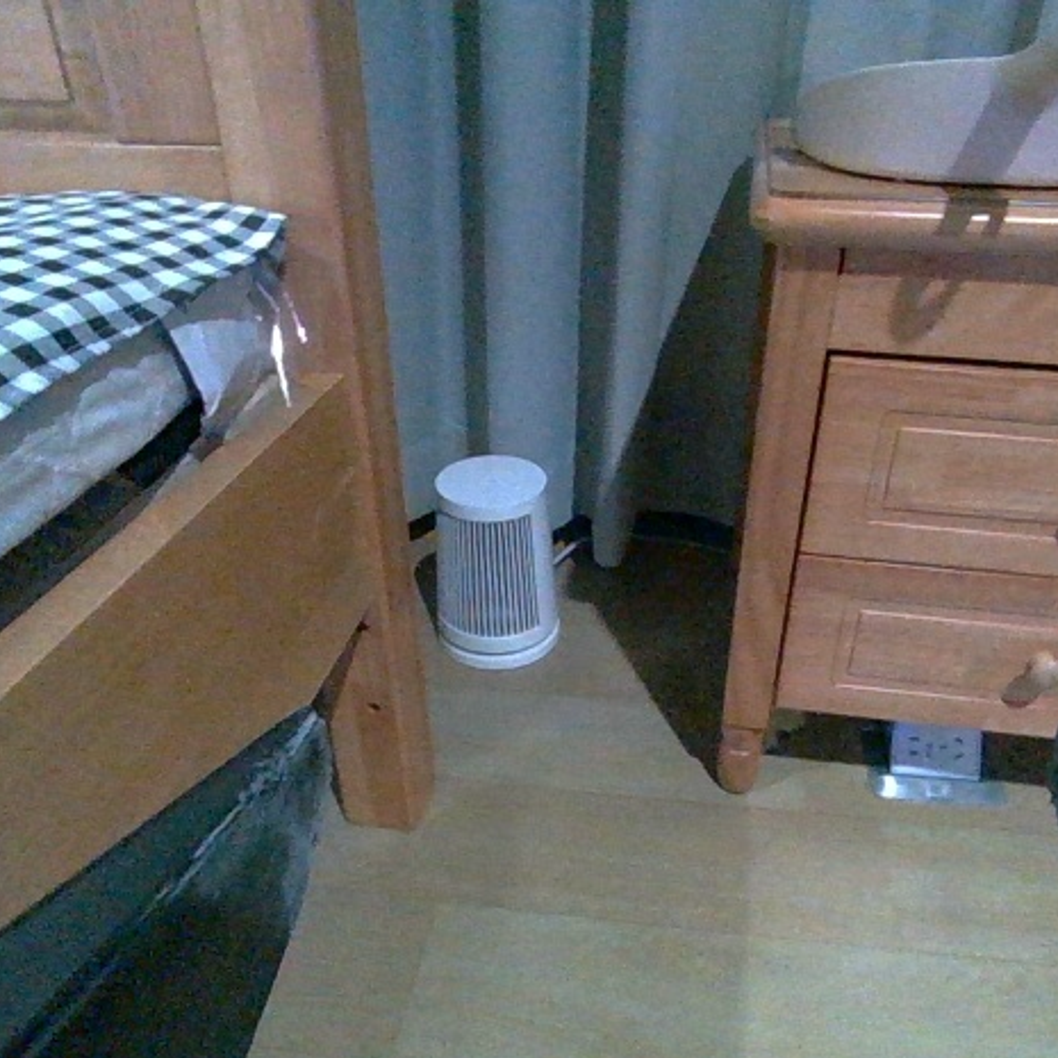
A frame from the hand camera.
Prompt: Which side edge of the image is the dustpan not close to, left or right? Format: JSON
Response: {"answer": "left"}

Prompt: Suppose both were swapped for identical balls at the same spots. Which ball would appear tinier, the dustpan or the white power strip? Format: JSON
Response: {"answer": "the white power strip"}

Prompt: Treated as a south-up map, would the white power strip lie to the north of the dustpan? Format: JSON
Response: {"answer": "yes"}

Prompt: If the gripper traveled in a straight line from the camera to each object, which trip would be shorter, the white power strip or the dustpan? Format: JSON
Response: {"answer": "the dustpan"}

